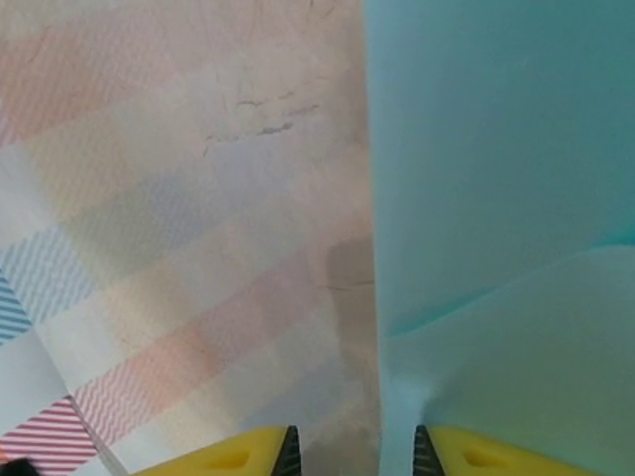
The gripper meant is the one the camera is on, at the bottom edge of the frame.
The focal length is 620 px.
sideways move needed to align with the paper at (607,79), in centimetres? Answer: 2.0 centimetres to the right
